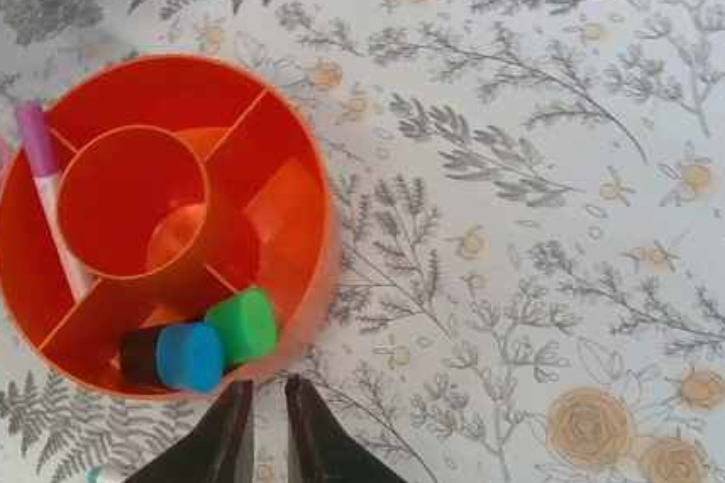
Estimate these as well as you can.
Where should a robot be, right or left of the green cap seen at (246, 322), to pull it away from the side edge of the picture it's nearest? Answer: Right.
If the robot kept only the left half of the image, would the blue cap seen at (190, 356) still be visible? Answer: Yes.
